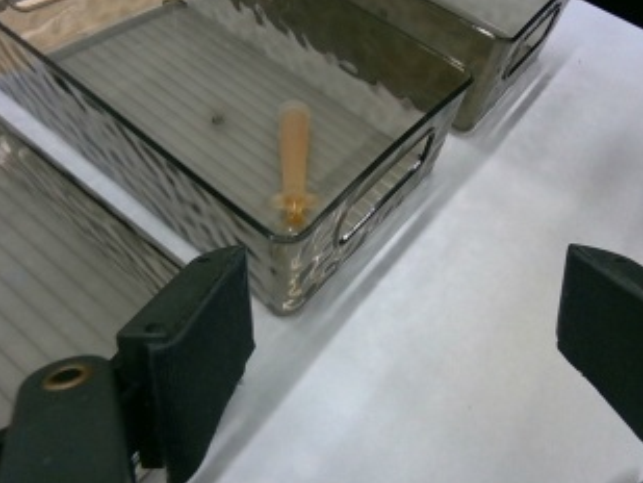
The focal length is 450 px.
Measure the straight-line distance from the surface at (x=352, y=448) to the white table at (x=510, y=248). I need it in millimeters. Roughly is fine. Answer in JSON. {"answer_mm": 152}
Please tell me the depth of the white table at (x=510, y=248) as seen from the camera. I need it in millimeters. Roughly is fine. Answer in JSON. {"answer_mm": 271}
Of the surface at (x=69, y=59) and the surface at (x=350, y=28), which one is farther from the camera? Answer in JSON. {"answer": "surface at (x=69, y=59)"}
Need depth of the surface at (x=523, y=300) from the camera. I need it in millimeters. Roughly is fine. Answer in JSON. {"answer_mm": 252}
